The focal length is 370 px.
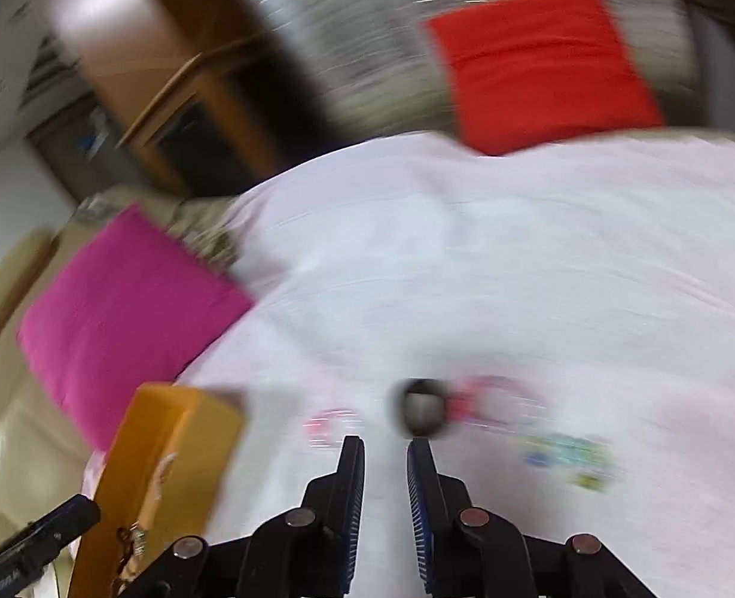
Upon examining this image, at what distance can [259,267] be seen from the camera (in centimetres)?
65.0

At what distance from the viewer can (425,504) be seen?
8.1 cm

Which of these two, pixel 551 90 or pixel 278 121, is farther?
pixel 278 121

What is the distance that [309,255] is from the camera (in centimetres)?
59.4

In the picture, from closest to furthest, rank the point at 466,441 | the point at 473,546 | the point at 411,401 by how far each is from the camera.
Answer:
the point at 473,546
the point at 466,441
the point at 411,401

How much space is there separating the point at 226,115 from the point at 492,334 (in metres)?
0.836

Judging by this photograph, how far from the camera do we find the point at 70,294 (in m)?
0.490

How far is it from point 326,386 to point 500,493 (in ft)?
0.634

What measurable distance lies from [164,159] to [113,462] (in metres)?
0.901

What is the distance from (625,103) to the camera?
483mm

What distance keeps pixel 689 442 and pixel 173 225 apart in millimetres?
894

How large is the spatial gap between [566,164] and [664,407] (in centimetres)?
37.5

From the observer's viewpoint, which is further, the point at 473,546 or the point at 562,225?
the point at 562,225

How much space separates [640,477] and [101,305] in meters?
0.696

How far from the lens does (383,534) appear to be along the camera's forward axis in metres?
0.212

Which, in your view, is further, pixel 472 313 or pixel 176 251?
pixel 176 251

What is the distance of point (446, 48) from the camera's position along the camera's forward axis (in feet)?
2.195

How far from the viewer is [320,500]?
0.278 ft

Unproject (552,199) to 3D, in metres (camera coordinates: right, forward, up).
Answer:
(0.212, 0.380, 0.122)

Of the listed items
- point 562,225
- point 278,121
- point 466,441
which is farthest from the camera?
point 278,121

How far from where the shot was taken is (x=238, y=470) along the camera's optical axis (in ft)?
1.027

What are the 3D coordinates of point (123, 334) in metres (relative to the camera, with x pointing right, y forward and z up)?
(-0.385, 0.488, -0.043)

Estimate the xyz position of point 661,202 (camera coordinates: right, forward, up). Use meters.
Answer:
(0.311, 0.293, 0.118)
